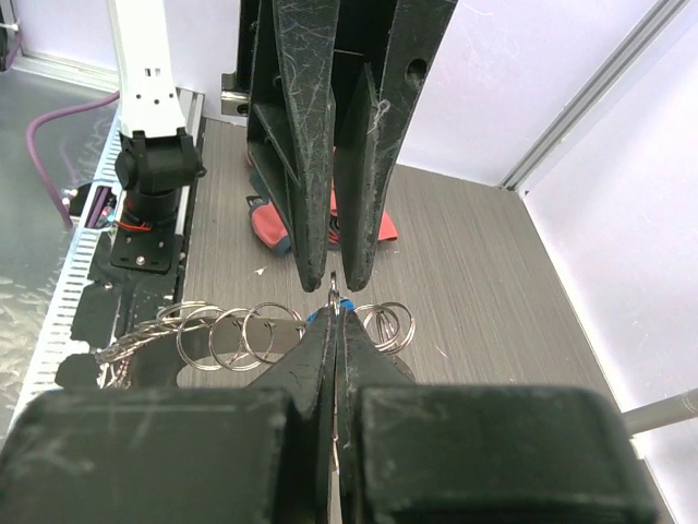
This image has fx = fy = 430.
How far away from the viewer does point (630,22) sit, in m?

0.755

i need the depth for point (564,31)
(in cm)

75.5

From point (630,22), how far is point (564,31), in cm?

11.9

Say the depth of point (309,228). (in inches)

6.0

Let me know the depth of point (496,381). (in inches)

25.3

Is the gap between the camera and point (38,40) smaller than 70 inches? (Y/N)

Y

